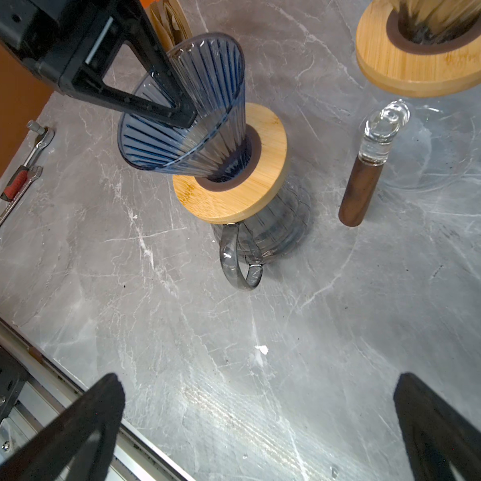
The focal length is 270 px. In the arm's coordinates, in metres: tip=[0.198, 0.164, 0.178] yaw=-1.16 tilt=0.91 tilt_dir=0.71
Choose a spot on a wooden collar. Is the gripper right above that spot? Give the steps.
Wooden collar: pixel (236, 190)
Going straight down, the gripper lands at: (324, 364)
Gap right in the picture ~ -0.040 m
Gap up in the picture ~ 0.113 m
Picture right, in the arm's axes = (cos(yaw), sin(yaw)) = (cos(-1.16), sin(-1.16)) = (0.399, -0.917)
Picture up, in the arm's axes = (-sin(yaw), cos(yaw)) = (0.917, 0.399)
Move = gap right * picture right + gap up * picture up = -0.040 * (0.399, -0.917) + 0.113 * (0.917, 0.399) = (0.088, 0.082) m
Goal = tip + move = (0.198, 0.164) + (0.088, 0.082) = (0.286, 0.246) m
Distance to move = sqrt(0.088**2 + 0.082**2) = 0.120 m
Lined up (within 0.02 m)? 0.120 >= 0.02, so no
